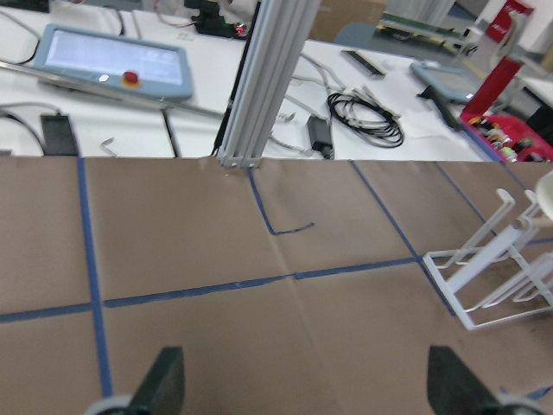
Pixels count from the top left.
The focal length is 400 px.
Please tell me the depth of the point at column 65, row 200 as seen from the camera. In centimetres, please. 51.3
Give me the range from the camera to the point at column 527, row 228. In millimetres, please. 507
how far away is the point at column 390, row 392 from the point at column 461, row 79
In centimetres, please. 136.3
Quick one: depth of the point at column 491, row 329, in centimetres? 61.0
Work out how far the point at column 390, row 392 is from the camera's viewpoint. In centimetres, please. 48.5
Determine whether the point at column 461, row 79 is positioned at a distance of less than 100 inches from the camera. yes
